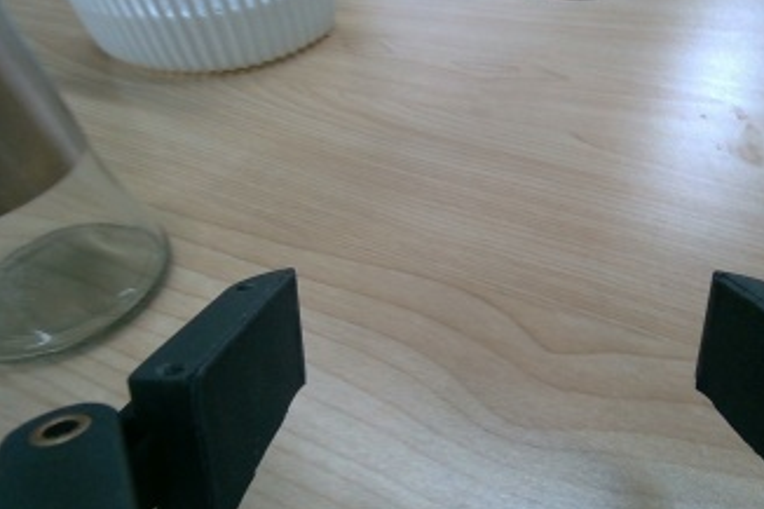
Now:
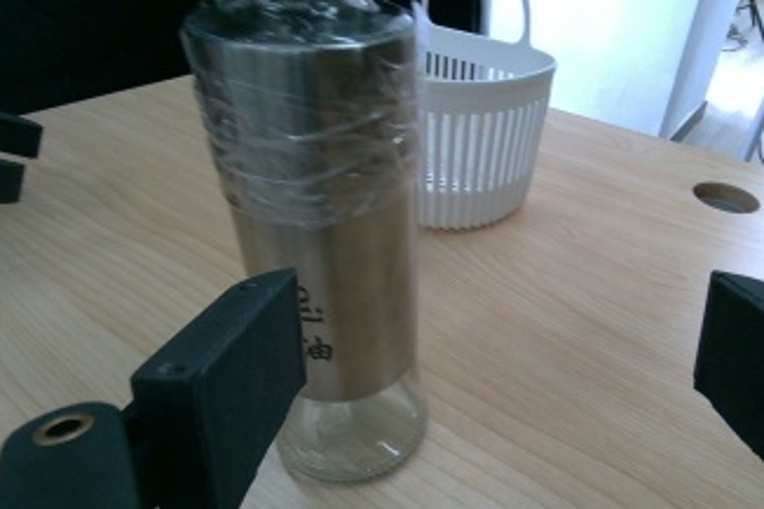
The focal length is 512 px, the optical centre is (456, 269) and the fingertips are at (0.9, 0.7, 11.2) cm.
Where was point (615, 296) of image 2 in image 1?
[433, 100]
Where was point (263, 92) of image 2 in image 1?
out of view
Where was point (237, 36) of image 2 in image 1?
out of view
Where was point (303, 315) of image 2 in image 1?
out of view
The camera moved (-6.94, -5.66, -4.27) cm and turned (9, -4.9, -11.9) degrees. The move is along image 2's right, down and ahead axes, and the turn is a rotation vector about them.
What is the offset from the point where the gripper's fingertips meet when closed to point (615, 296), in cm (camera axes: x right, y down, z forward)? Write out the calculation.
In image 1: (433, 100)
Lens distortion: small
With the camera's turn undone = (433, 100) rotated by (-9, 4.9, 11.9) degrees = (503, 188)
Disparity in x = 503 - 615 = -112 px
Pixels from centre = 503 - 456 = 47 px
Depth = (focal length * move right - pixels from centre * move ahead) / disparity = (512 * (-6.94) - 47 * (-4.27)) / (-112) = (-3553.28 - (-200.69)) / (-112) = -3352.59 / (-112) = 29.9 cm
Right of the camera = (x - centre x) * depth / focal length = (615 - 456) * 29.9 / 512 = 9.3 cm
Down from the camera = (y - centre y) * depth / focal length = (296 - 269) * 29.9 / 512 = 1.6 cm
Offset = (right, down, depth) - fingertips = (9.3, 1.6, 29.9) - (0.9, 0.7, 11.2) = (8.4, 0.9, 18.7) cm
Is that point where the fingertips would close? no
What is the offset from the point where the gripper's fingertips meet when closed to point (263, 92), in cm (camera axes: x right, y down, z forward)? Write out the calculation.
In image 1: out of view, so can't triangulate
Estimated depth ~ 10.8 cm
Right of the camera = (x - centre x) * depth / focal length = (263 - 456) * 10.8 / 512 = -4.1 cm
Down from the camera = (y - centre y) * depth / focal length = (92 - 269) * 10.8 / 512 = -3.7 cm
Offset = (right, down, depth) - fingertips = (-4.1, -3.7, 10.8) - (0.9, 0.7, 11.2) = (-5.0, -4.4, -0.4) cm
Is that point where the fingertips would close? no
